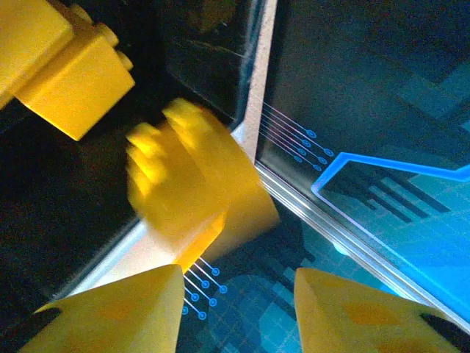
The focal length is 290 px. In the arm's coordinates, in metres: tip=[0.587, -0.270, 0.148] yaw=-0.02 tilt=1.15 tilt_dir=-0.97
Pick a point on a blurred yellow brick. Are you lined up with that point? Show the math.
Blurred yellow brick: pixel (192, 193)
Going straight down, the gripper lands at: (49, 124)
Offset right in the picture ≈ 0.014 m
Offset up in the picture ≈ -0.014 m
Picture right, in the arm's axes = (cos(yaw), sin(yaw)) = (cos(-0.02), sin(-0.02)) = (1.000, -0.020)
Picture up, in the arm's axes = (-sin(yaw), cos(yaw)) = (0.020, 1.000)
Move = offset right × picture right + offset up × picture up = 0.014 × (1.000, -0.020) + (-0.014) × (0.020, 1.000) = (0.014, -0.014) m
Goal = tip + move = (0.587, -0.270) + (0.014, -0.014) = (0.601, -0.284) m
Length of the move = √(0.014² + (-0.014)²) = 0.01980 m
Lined up (within 0.02 m)? 0.01980 < 0.02, so yes
